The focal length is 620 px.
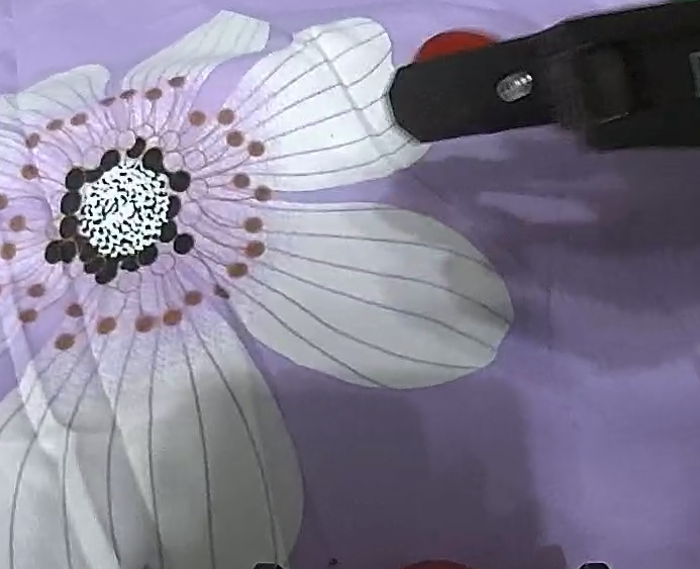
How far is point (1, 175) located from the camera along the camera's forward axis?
0.187 metres

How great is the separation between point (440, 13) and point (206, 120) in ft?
0.377

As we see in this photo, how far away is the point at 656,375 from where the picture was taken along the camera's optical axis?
0.529ft

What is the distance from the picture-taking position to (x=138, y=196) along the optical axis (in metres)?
0.199

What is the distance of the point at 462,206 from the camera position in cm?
20.9

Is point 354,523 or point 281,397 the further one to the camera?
point 281,397

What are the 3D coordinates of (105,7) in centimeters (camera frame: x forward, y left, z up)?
(33.6, 15.2, 17.5)

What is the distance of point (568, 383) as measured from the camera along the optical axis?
16.3cm

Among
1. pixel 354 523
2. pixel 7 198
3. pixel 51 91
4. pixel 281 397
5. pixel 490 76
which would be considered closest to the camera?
pixel 490 76

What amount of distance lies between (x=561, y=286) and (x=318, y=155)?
0.319 feet

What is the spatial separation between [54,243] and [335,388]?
0.104 meters

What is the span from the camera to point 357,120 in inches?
9.00

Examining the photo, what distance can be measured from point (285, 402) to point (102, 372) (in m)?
0.052

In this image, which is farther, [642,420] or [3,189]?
[3,189]

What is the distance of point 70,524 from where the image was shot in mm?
128

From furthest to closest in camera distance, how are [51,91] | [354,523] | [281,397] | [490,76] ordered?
[51,91] > [281,397] > [354,523] > [490,76]

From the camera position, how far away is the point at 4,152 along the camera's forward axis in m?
0.192

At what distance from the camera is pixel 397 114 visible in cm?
13.9

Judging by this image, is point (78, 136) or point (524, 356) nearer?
point (524, 356)

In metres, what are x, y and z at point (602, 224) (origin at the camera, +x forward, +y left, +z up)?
(0.192, -0.081, 0.022)

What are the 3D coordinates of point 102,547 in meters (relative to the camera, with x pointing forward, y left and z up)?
(0.125, 0.058, -0.056)

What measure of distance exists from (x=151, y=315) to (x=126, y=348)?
1.3 cm
